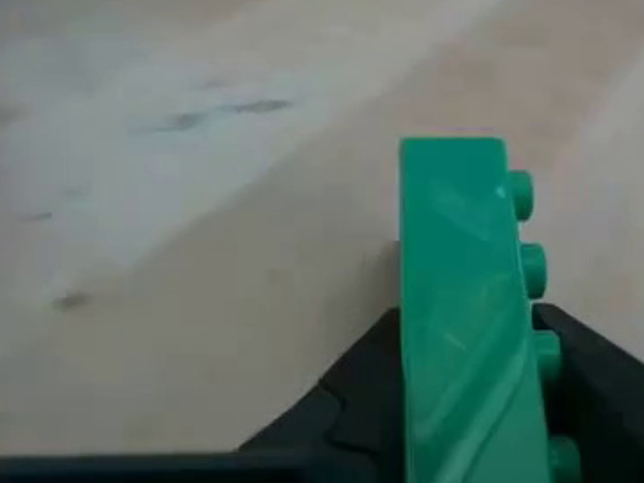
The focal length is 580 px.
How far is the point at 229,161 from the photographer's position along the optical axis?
0.14 metres

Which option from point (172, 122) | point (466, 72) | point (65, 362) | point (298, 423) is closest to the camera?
point (298, 423)

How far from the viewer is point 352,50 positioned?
0.537ft

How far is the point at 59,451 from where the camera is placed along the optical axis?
4.03 inches

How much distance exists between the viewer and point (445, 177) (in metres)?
0.10

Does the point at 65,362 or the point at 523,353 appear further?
the point at 65,362

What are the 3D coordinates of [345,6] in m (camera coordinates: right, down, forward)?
(0.007, -0.072, 0.175)

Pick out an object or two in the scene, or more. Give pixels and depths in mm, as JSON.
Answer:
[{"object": "green brick", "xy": [461, 335], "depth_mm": 81}]

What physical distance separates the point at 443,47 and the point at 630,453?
0.14 meters

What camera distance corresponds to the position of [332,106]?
151 mm

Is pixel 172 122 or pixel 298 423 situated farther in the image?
pixel 172 122

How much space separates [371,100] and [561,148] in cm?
5.4

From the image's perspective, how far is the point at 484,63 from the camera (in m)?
0.17

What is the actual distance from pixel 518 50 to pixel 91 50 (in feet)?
0.39

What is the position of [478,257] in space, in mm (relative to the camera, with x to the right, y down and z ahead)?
(25, 3, 89)

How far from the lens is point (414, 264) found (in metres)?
0.09

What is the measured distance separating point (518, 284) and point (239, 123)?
85 mm

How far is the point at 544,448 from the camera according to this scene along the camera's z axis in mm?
71
